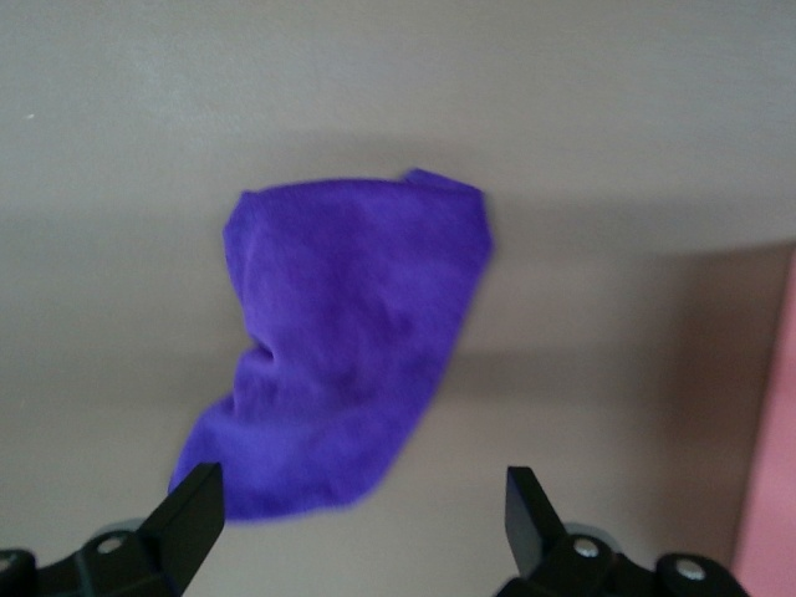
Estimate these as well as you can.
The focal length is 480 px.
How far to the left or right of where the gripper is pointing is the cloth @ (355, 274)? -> 0.5 inches left
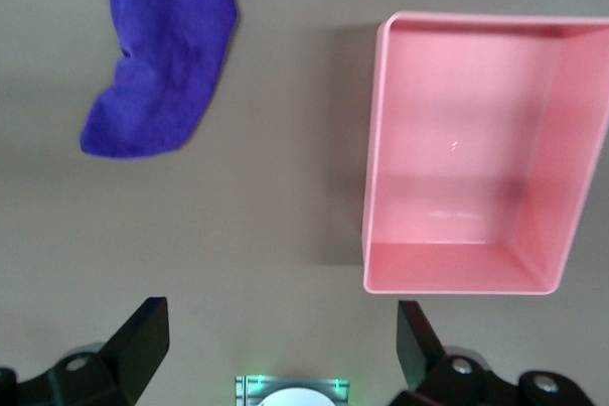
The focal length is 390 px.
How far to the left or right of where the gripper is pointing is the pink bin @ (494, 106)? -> 9.6 inches right
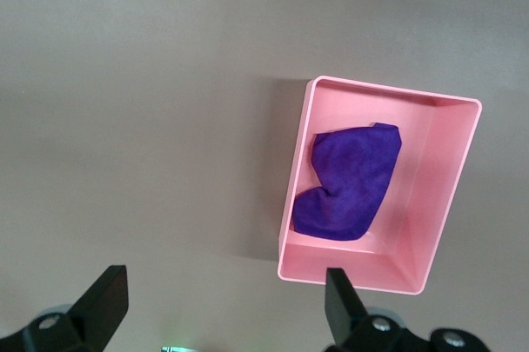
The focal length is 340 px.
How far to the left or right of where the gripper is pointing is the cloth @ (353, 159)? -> 7.1 inches right
